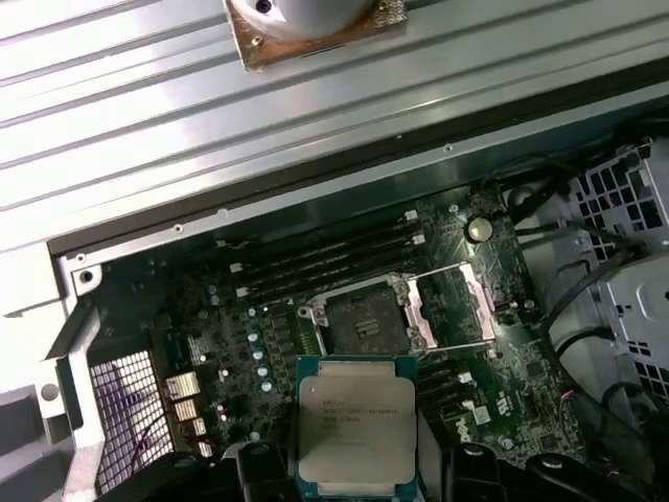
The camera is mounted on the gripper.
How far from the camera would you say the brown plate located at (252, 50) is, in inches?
14.9
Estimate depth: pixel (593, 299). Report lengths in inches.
14.1
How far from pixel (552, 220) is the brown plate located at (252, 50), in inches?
12.2
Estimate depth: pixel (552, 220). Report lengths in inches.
14.4
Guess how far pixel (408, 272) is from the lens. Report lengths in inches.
13.6
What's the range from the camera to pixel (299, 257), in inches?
13.7
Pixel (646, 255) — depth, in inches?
11.2
